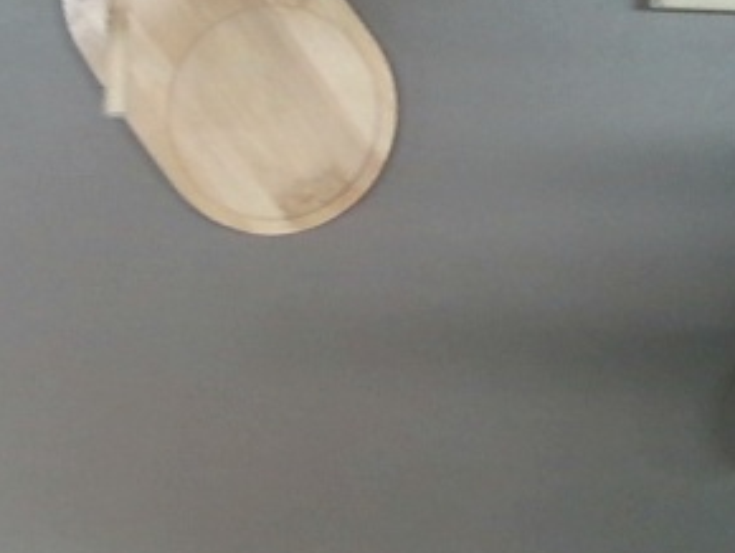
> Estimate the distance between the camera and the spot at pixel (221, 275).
57.7 cm.
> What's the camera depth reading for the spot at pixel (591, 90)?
58.3 cm.
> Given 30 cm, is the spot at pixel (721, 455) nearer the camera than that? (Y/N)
N.
